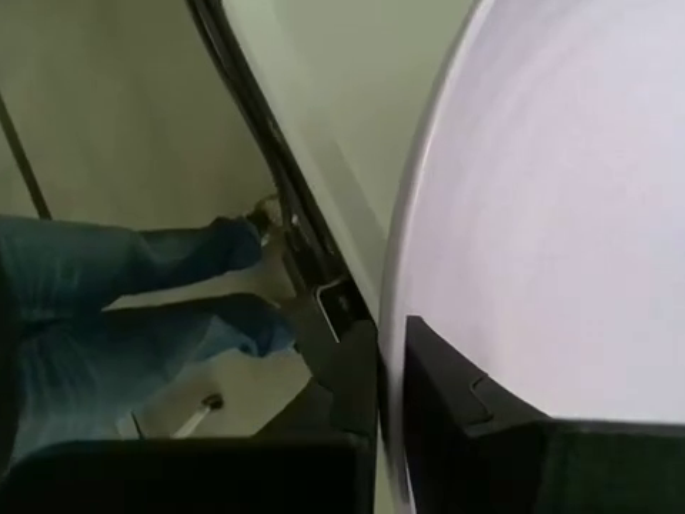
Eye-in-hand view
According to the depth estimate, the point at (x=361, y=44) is 0.26 m from the camera.
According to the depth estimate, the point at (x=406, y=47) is 0.25 m from the camera.
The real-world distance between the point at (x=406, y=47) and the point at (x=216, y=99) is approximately 1.20 m.
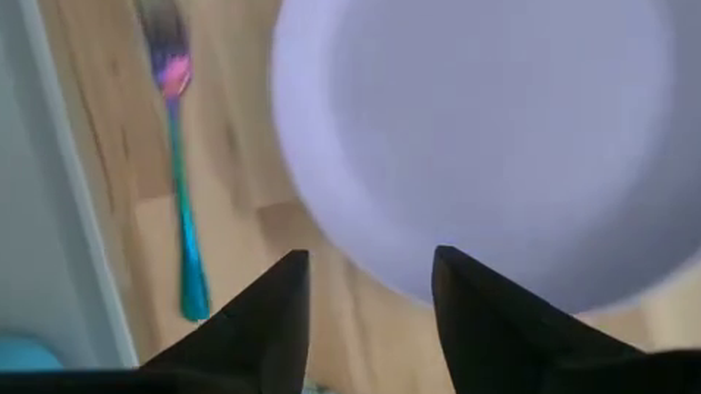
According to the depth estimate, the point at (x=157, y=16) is 0.27 m from the camera.
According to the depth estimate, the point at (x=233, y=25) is 0.27 m from the camera.
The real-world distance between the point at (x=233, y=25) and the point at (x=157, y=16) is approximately 0.05 m.
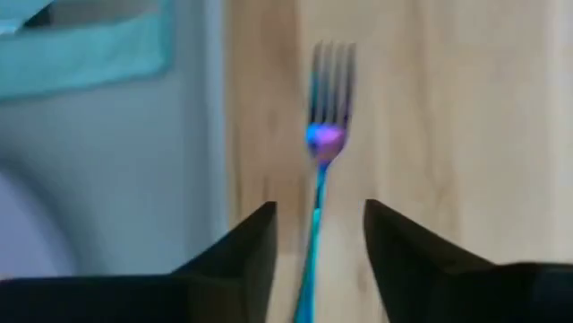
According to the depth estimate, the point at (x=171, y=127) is 0.19 m from the camera.
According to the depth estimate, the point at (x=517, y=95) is 0.16 m from the camera.
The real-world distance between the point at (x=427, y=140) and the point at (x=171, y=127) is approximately 0.16 m.
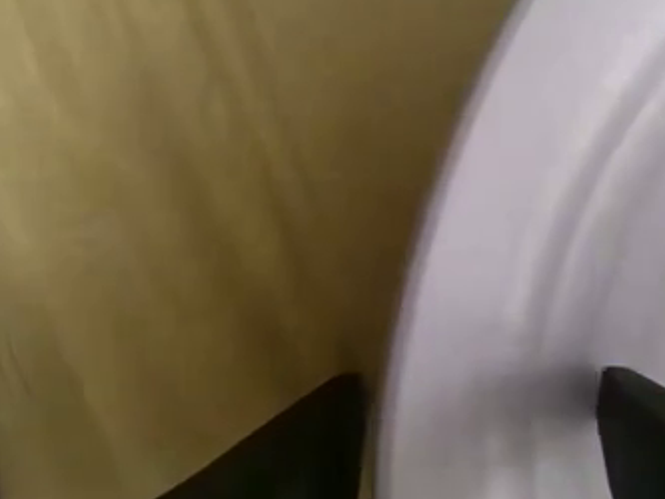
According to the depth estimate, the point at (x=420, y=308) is 0.08 m from the camera.
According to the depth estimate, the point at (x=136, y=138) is 0.09 m from the camera.
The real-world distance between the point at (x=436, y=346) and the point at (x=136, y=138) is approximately 0.05 m.
